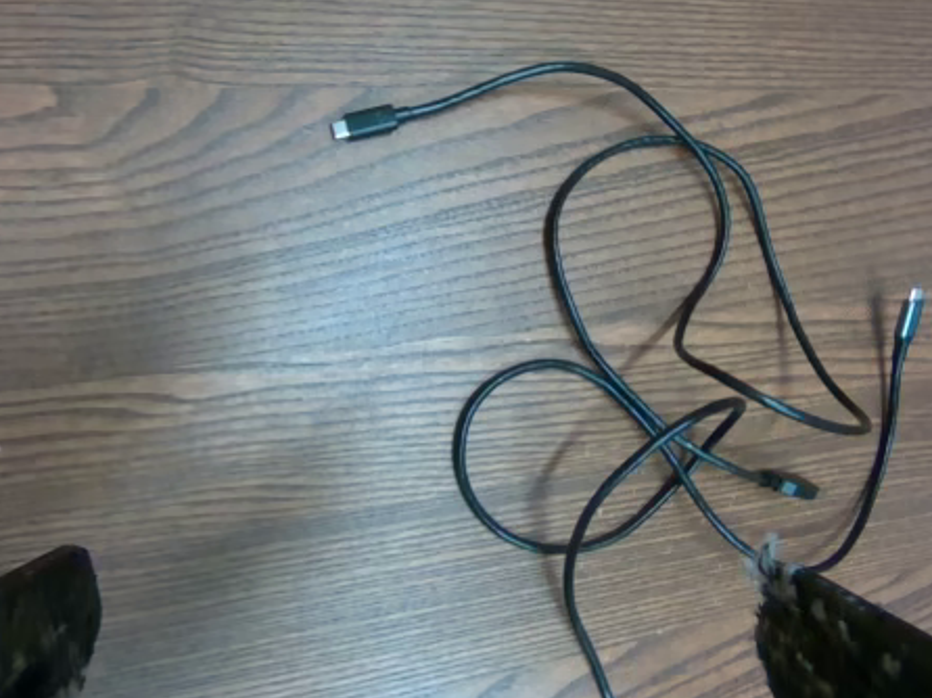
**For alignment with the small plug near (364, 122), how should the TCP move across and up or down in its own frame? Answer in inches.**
1.3 to the left, 1.2 up

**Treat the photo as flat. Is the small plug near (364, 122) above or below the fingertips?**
above

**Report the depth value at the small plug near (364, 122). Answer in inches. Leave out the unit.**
12.1

